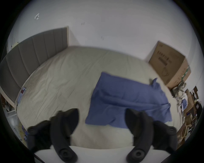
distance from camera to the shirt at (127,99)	0.295 meters.
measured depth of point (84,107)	0.240 meters.
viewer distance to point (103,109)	0.246 meters.
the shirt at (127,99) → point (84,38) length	0.994 meters.
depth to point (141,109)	0.258 meters.
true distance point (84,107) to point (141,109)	0.294 meters.
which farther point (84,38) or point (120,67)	Point (84,38).
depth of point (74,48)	0.702 meters.
